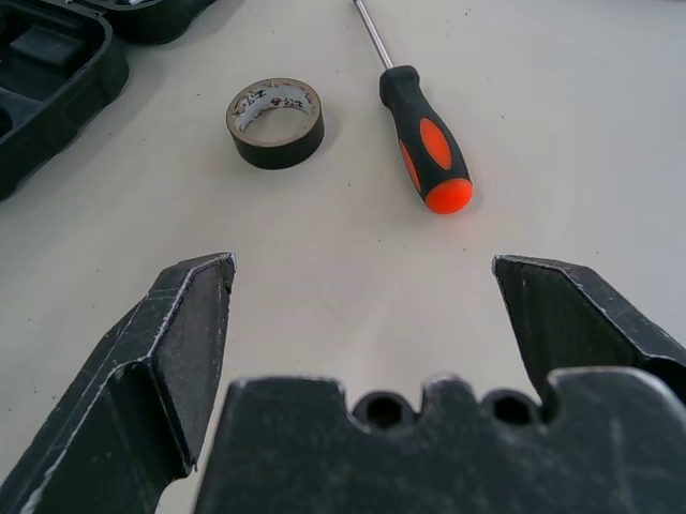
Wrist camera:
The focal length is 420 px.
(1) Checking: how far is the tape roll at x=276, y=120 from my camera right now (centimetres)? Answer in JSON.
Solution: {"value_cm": 24.6}
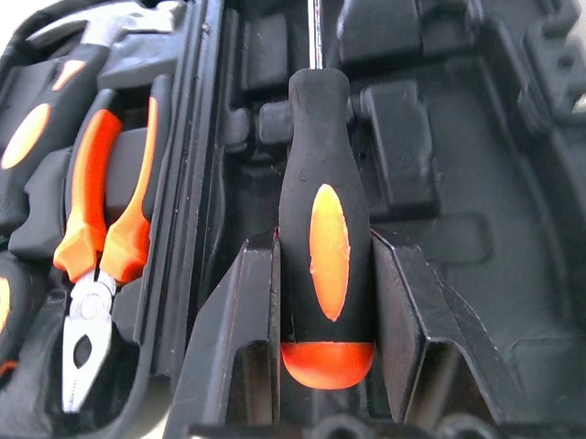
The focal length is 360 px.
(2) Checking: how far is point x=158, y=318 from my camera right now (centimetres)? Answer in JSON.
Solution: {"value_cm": 12.5}
